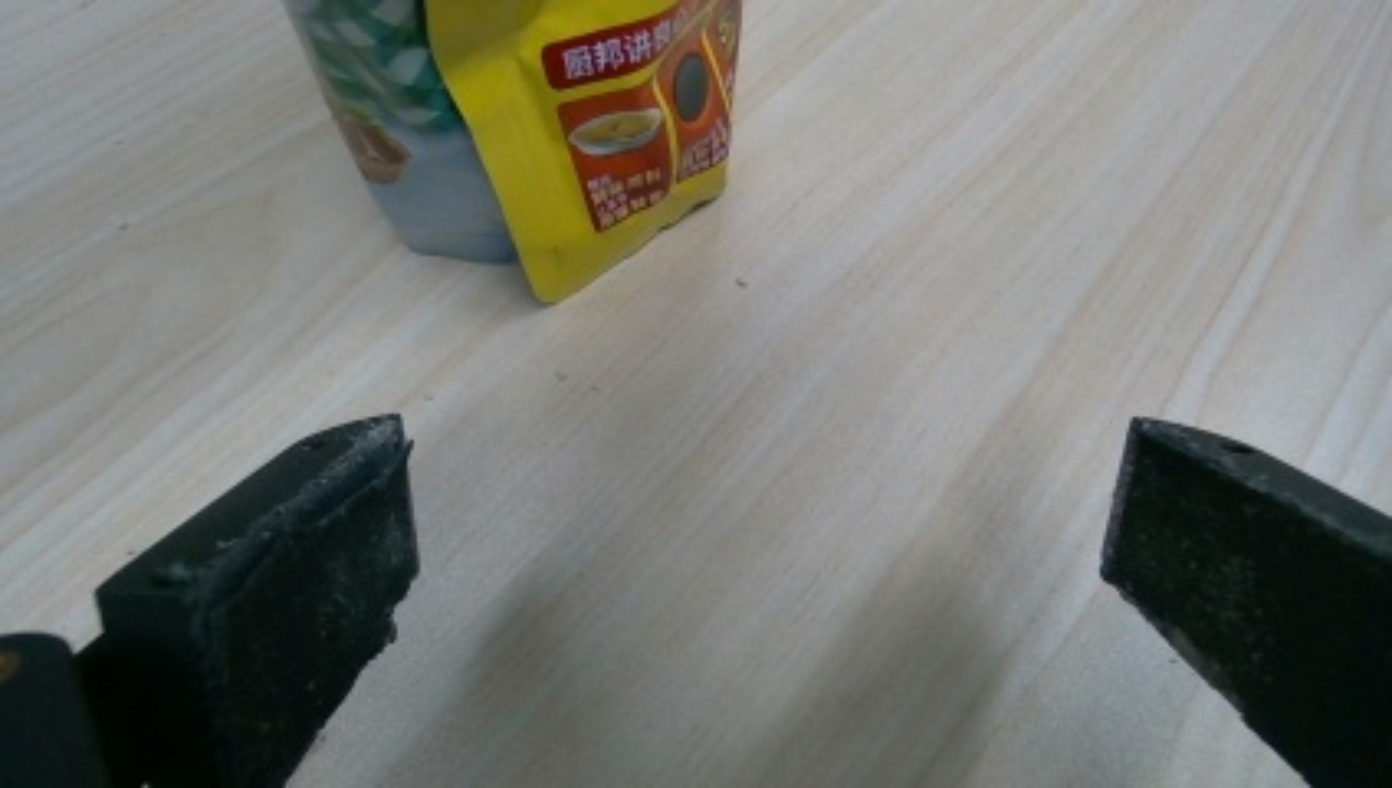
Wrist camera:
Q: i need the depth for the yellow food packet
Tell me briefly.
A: Around 11.2 centimetres.
